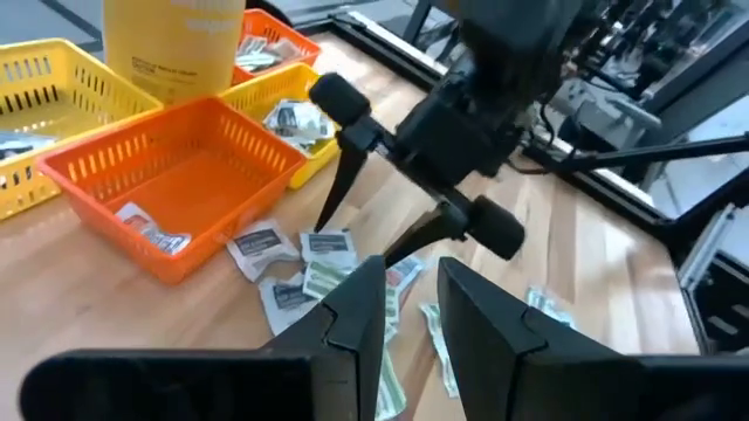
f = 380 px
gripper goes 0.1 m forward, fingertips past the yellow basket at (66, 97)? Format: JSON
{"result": false}
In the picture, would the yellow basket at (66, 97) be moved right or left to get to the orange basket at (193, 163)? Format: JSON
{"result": "right"}
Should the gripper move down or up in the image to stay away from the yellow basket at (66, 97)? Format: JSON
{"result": "down"}
